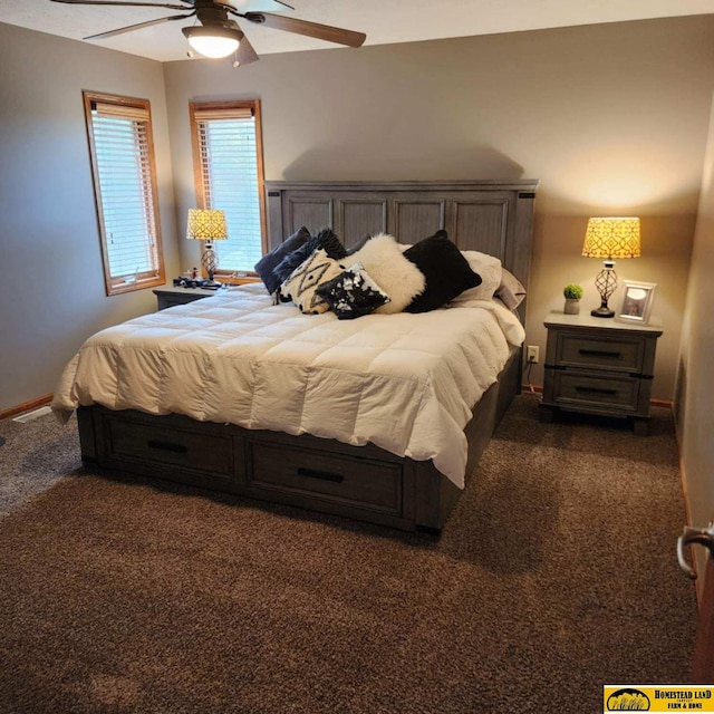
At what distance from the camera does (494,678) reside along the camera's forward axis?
6.08 feet

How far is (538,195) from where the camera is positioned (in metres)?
4.18

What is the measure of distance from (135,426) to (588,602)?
226cm

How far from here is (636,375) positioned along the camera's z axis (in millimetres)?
3664

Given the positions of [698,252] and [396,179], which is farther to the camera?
[396,179]

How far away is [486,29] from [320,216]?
174 centimetres

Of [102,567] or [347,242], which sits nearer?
[102,567]

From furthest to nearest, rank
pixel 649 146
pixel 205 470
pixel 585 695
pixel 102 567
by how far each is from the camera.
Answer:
pixel 649 146 → pixel 205 470 → pixel 102 567 → pixel 585 695

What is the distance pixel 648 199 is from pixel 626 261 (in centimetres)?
42

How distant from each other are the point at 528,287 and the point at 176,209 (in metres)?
3.17

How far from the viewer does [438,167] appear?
14.5 ft

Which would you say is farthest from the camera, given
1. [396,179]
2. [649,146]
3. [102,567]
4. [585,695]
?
[396,179]

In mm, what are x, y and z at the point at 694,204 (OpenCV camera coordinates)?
(2142, -966, 3820)

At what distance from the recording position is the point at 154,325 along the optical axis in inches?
128

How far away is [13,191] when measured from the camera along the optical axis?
13.0ft

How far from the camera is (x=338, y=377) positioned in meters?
2.59

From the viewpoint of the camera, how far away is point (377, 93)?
4465 millimetres

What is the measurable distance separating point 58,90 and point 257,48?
1447 millimetres

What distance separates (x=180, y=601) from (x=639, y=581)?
1.74 metres

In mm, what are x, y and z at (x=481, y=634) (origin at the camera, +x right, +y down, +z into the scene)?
(422, 941, 2043)

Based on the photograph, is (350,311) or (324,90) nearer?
(350,311)

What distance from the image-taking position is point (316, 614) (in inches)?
84.4

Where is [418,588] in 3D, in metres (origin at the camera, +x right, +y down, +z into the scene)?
(0.23, 0.88, 2.28)
